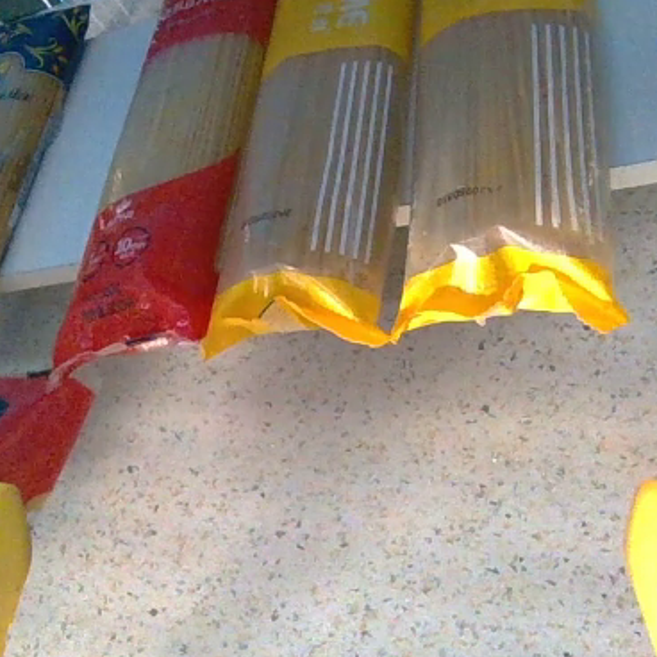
Input: The long yellow pack @ (309, 229): still ahead of the fingertips after they advance 9 centimetres in the direction they face? (Y/N)
Output: Y
Input: Does the long red spaghetti pack @ (147, 274) lie on the left-hand or right-hand side of the gripper?
Output: Left
Input: How far should I advance the hand so its fingertips are level with the long red spaghetti pack @ (147, 274)?
Output: 19.4 centimetres
Input: How far is the long yellow pack @ (309, 229) laterally from where the fingertips are?
Output: Left 0.4 centimetres
